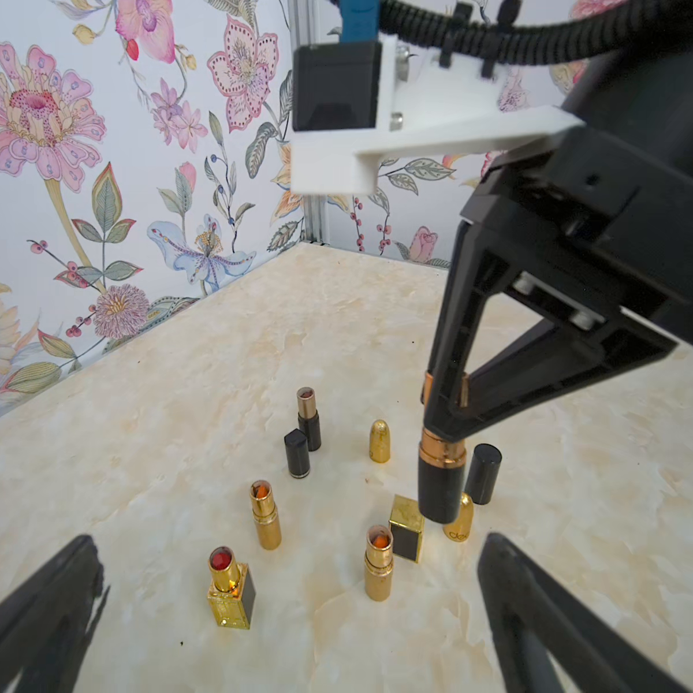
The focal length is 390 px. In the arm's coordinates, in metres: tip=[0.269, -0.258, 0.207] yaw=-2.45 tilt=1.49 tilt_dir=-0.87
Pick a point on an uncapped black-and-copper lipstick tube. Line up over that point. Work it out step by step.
Uncapped black-and-copper lipstick tube: at (441, 486)
Spot straight below the gripper: below the image
Offset right in the image ≈ 0.058 m
Offset up in the image ≈ 0.052 m
Image right, in the arm's axes = (cos(yaw), sin(yaw)) = (cos(-2.45), sin(-2.45)) = (-0.770, -0.638)
Image up, in the arm's axes = (-sin(yaw), cos(yaw)) = (0.638, -0.770)
Move = offset right × image right + offset up × image up = 0.058 × (-0.770, -0.638) + 0.052 × (0.638, -0.770) = (-0.011, -0.077) m
Target = tip + move = (0.269, -0.258) + (-0.011, -0.077) = (0.258, -0.335) m
Length of the move = √((-0.011)² + (-0.077)²) = 0.078 m
Lined up before moving (within 0.02 m)? 0.078 ≥ 0.02, so no
